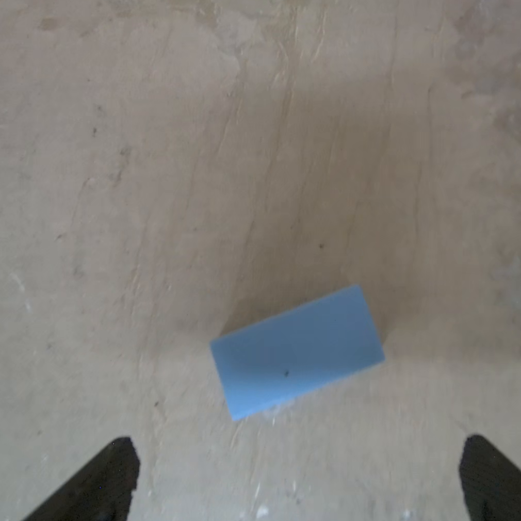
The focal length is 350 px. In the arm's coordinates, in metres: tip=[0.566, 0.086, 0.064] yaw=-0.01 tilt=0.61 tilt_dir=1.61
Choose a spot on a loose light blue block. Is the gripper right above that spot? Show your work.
Loose light blue block: pixel (297, 352)
Going straight down, the gripper lands at: (299, 410)
Offset right in the picture ≈ 0.000 m
Offset up in the picture ≈ 0.023 m
Picture right, in the arm's axes = (cos(yaw), sin(yaw)) = (cos(-0.01), sin(-0.01)) = (1.000, -0.010)
Picture up, in the arm's axes = (-sin(yaw), cos(yaw)) = (0.010, 1.000)
Move = offset right * picture right + offset up * picture up = 0.000 * (1.000, -0.010) + 0.023 * (0.010, 1.000) = (0.000, 0.023) m
Goal = tip + move = (0.566, 0.086) + (0.000, 0.023) = (0.566, 0.109) m
Distance to move = sqrt(0.000^2 + 0.023^2) = 0.023 m
Lined up (within 0.02 m)? 0.023 >= 0.02, so no
